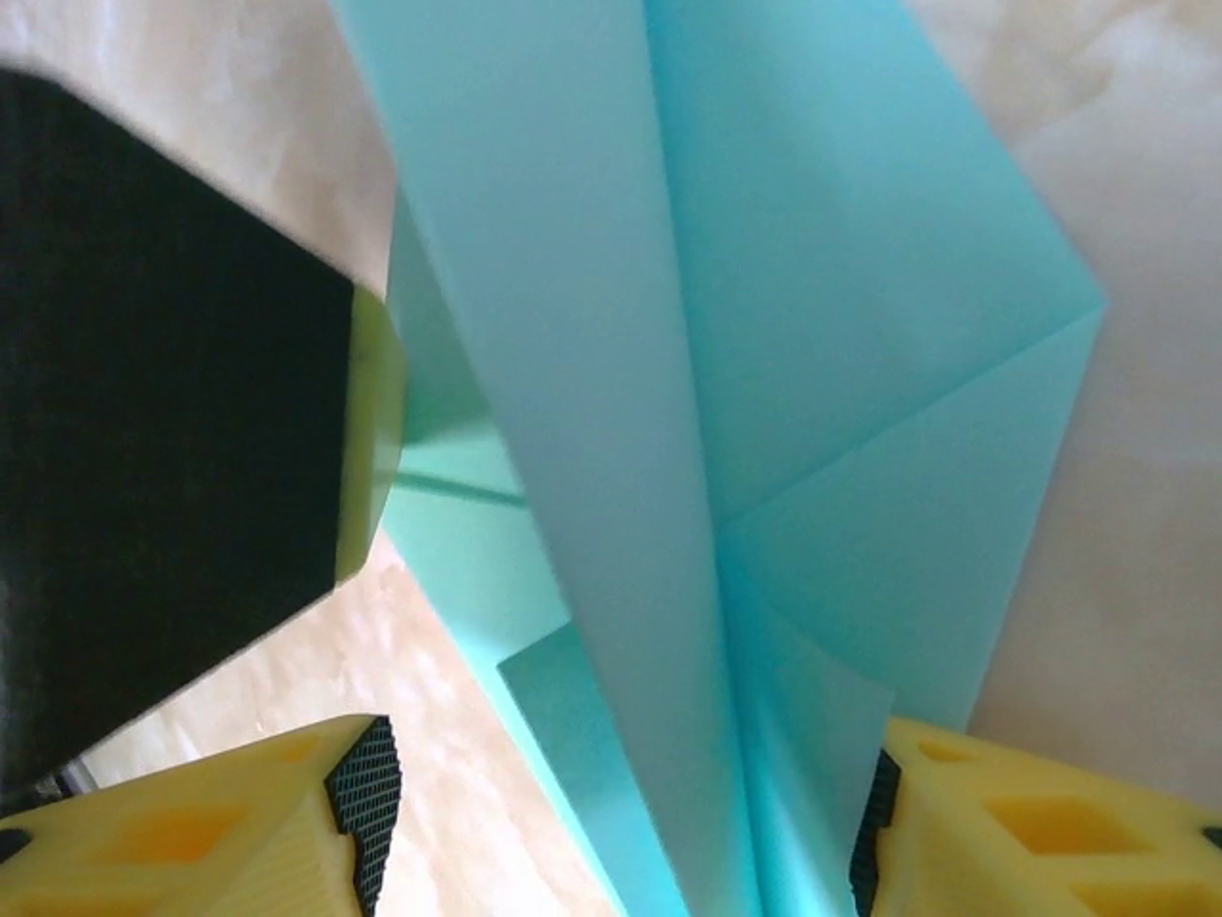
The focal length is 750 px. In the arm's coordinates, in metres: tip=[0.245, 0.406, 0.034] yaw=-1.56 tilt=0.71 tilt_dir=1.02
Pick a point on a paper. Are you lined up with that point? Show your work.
Paper: at (774, 314)
Going straight down, the gripper lands at: (705, 692)
Gap right in the image ≈ 0.011 m
Gap up in the image ≈ 0.055 m
Image right, in the arm's axes = (cos(yaw), sin(yaw)) = (cos(-1.56), sin(-1.56)) = (0.011, -1.000)
Image up, in the arm's axes = (-sin(yaw), cos(yaw)) = (1.000, 0.011)
Move = gap right * image right + gap up * image up = 0.011 * (0.011, -1.000) + 0.055 * (1.000, 0.011) = (0.055, -0.010) m
New position = tip + move = (0.245, 0.406) + (0.055, -0.010) = (0.300, 0.396) m
Length of the move = sqrt(0.055^2 + (-0.010)^2) = 0.056 m
Lined up (within 0.02 m)? 0.056 >= 0.02, so no
